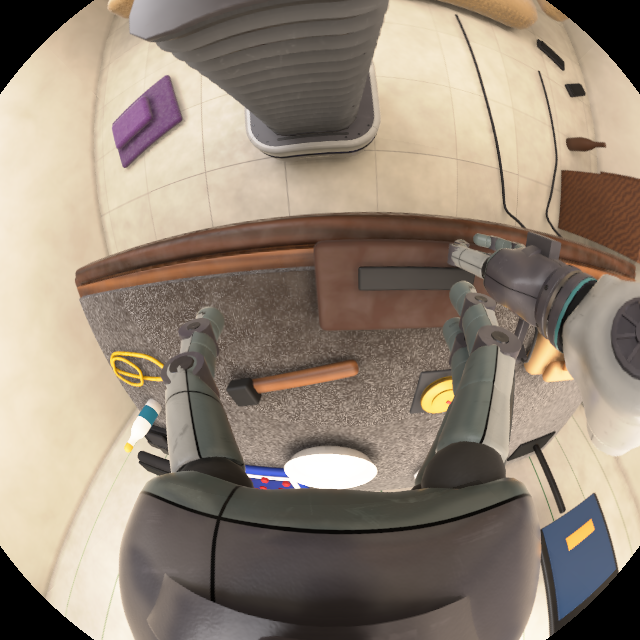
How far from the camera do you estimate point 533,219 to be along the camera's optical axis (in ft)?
2.795

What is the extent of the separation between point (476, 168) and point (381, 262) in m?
1.052

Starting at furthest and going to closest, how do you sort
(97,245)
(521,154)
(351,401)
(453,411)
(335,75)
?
(97,245), (521,154), (351,401), (335,75), (453,411)

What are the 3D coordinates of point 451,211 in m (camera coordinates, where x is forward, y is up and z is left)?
(0.922, 0.517, -0.626)

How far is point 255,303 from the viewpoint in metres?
0.400

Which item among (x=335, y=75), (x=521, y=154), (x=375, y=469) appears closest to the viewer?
(x=335, y=75)

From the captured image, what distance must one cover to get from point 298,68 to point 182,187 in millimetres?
1013

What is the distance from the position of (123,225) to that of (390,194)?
5.040 ft

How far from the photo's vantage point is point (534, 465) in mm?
734

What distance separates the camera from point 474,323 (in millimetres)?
79

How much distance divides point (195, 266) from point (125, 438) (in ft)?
5.163

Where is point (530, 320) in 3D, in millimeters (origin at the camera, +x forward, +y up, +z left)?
(130, 0, -161)

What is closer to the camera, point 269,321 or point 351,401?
point 269,321

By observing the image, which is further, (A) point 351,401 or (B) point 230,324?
(A) point 351,401

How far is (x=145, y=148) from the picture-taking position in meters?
0.776

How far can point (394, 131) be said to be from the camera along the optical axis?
0.768 m

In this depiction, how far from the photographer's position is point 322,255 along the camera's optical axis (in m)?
0.307

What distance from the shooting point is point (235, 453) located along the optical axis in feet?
0.180

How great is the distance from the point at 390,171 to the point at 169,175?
1101 mm

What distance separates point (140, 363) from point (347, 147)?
0.927 meters

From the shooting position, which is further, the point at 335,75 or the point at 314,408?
the point at 314,408

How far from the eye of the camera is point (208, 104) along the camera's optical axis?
70.9cm

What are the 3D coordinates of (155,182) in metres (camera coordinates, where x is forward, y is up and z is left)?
(0.906, 0.745, 0.891)
